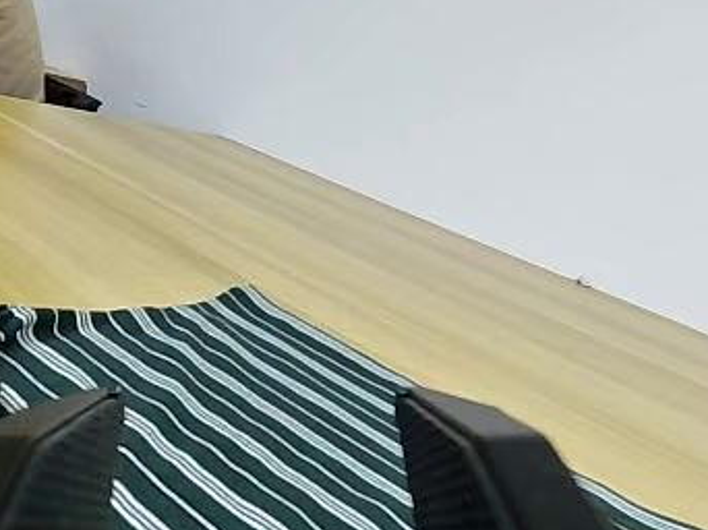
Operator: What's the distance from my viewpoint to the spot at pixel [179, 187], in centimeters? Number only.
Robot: 61.3
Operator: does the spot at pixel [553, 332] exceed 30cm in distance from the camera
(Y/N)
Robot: Y
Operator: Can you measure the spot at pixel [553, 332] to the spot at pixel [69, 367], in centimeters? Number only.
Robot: 39.9
